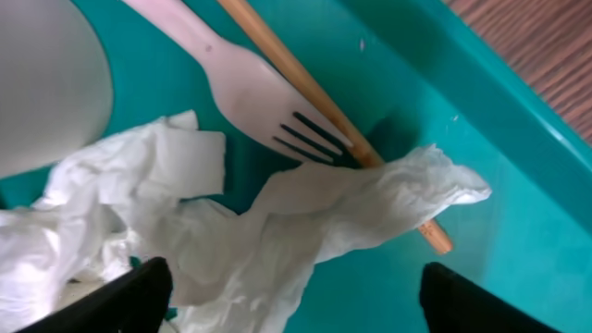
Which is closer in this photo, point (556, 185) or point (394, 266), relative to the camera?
point (556, 185)

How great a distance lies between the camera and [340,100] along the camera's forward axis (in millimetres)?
108

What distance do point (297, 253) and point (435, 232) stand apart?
55mm

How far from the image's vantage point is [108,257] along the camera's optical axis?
0.377 feet

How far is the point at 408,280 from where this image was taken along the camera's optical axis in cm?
13.1

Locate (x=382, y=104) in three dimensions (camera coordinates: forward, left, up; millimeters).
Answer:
(107, -30, 22)

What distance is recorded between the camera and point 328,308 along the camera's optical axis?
0.468 ft

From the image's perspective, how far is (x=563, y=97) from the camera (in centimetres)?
10.2

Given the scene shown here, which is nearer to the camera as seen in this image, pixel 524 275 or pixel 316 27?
pixel 316 27

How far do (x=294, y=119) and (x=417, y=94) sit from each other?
0.044 meters

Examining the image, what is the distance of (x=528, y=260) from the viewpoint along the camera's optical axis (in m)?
0.121

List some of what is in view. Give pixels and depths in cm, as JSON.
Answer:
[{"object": "white fork", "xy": [246, 88], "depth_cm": 9.8}, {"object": "wooden stick", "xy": [288, 68], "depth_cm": 10.1}, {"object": "crumpled white napkin", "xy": [277, 230], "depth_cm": 10.9}, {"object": "teal tray", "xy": [489, 158], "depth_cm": 10.9}]

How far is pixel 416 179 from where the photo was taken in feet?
0.307

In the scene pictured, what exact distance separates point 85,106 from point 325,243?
99 mm

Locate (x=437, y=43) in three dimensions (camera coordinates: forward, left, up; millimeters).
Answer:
(91, -42, 38)

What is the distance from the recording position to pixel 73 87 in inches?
4.00

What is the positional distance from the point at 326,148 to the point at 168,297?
0.071m
